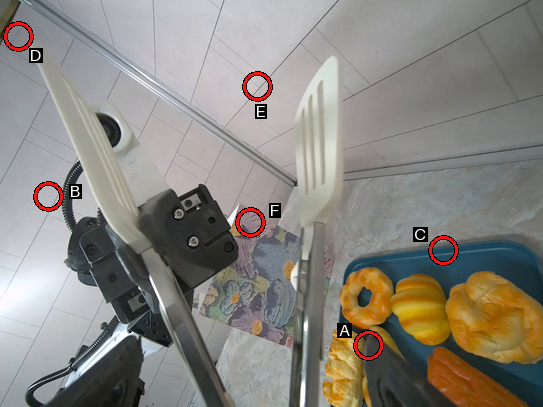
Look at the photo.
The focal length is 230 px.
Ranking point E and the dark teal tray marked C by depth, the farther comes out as point E.
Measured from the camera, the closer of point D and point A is point A.
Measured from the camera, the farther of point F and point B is point B.
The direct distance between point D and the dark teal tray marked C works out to 110 cm.
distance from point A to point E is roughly 54 cm
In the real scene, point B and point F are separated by 64 cm, point to point.
